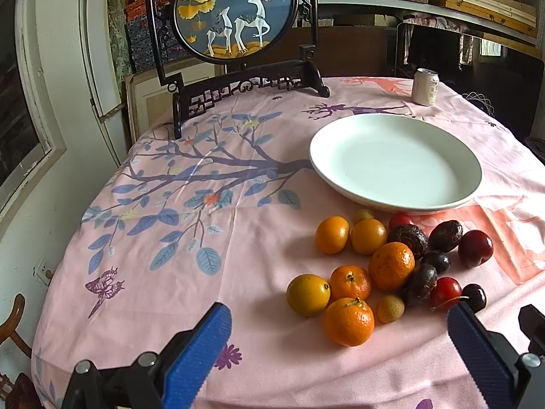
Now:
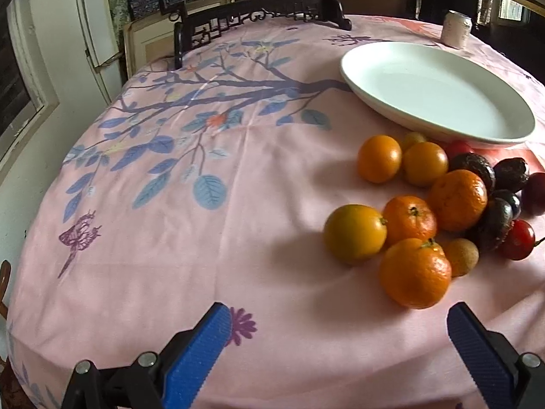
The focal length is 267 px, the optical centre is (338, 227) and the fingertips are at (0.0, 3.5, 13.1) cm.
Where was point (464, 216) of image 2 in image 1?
[392, 280]
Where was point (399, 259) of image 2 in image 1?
[333, 313]
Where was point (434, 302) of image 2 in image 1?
[360, 342]
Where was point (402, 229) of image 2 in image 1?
[341, 291]
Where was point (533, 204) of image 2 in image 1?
[467, 259]
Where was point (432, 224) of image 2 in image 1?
[365, 286]
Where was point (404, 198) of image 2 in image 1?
[344, 268]
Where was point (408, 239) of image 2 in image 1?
[341, 299]
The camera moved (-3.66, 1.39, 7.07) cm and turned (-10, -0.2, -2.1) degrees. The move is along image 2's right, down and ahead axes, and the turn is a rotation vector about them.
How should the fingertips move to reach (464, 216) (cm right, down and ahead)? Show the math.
In image 1: (392, 280)
Lens distortion: too large to triangulate
Depth by eye ~ 15.8 cm
Right of the camera ~ 8.1 cm
Down from the camera ~ -0.7 cm
From the fingertips = (right, down, depth) - fingertips = (8.1, -0.7, 15.8) - (0.0, 3.5, 13.1) = (8.1, -4.2, 2.7) cm
Between the fingers? no
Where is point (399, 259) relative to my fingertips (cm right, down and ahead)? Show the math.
In image 1: (333, 313)
Lens distortion: small
Without the rotation = (333, 313) rotated by (10, 0.2, 2.1) degrees = (332, 264)
Shift in x = 332 - 399 = -67 px
Pixels from centre = 332 - 338 = -6 px
Depth = (focal length * move right - pixels from centre * move ahead) / shift = (267 * (-3.66) - (-6) * 7.07) / (-67) = (-977.22 - (-42.42)) / (-67) = -934.8 / (-67) = 14.0 cm
Right of the camera = (x - centre x) * depth / focal length = (399 - 338) * 14.0 / 267 = 3.2 cm
Down from the camera = (y - centre y) * depth / focal length = (259 - 227) * 14.0 / 267 = 1.7 cm
From the fingertips = (right, down, depth) - fingertips = (3.2, 1.7, 14.0) - (0.0, 3.5, 13.1) = (3.2, -1.8, 0.9) cm
Between the fingers? maybe
